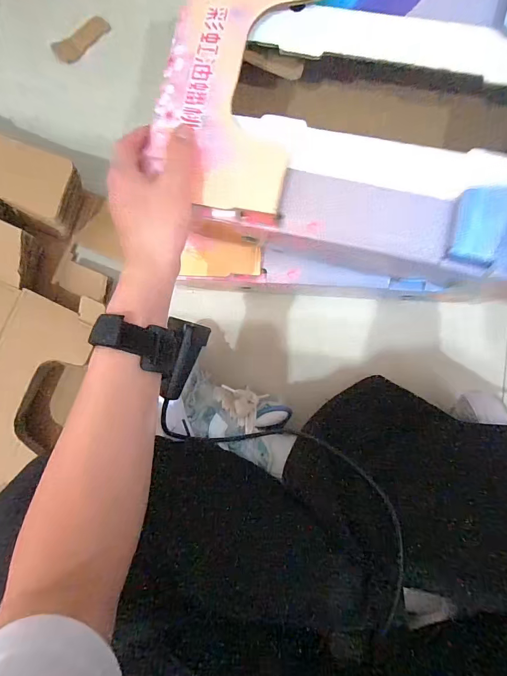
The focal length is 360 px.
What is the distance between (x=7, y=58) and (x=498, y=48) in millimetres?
682

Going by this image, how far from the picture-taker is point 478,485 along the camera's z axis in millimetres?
367

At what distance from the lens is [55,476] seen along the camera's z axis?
24.4cm

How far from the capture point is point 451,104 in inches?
14.62

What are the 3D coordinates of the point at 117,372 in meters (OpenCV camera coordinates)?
(-0.100, 0.025, 0.264)

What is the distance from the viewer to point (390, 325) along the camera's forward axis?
0.481m

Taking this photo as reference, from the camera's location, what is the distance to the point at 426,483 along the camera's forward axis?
389 millimetres

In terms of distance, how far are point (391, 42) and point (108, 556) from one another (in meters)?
0.463

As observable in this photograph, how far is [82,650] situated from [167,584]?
0.155m

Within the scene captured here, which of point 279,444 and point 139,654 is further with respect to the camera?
point 279,444

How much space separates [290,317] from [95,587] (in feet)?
1.186

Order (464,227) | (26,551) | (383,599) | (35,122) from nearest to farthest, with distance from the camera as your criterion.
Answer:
(26,551) → (464,227) → (383,599) → (35,122)

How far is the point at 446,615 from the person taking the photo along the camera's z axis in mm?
339

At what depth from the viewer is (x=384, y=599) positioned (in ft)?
1.170

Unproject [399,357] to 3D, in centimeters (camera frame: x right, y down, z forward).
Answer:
(19.4, 2.6, 47.4)

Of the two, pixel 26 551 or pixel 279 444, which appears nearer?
pixel 26 551

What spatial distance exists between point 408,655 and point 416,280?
363 mm

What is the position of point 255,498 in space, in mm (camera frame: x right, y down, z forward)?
(2, 177, 394)

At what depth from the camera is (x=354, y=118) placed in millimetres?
422

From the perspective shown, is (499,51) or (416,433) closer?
(499,51)

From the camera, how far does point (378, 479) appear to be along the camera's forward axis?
404 mm

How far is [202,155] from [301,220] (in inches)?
4.01

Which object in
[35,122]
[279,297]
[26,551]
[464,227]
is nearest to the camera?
[26,551]
